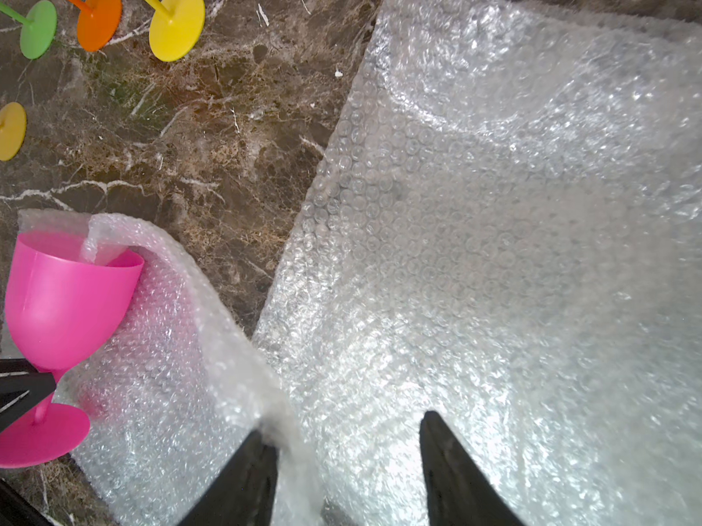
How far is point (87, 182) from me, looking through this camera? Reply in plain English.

Point (87, 182) is at a depth of 331 millimeters.

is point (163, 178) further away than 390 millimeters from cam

no

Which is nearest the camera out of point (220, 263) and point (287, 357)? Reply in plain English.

Looking at point (220, 263) and point (287, 357), what sits nearer the lens is point (287, 357).

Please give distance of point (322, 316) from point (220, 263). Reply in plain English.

The real-world distance between point (322, 316) and point (220, 263) is approximately 116 millimeters.

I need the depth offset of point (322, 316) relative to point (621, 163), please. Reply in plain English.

The depth gap between point (621, 163) and the farther point (322, 316) is 60 millimeters.

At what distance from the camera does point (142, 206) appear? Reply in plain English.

Point (142, 206) has a depth from the camera of 300 millimeters.

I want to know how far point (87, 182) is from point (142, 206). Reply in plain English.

A straight line from point (87, 182) to point (142, 206) would be 96 millimeters long.

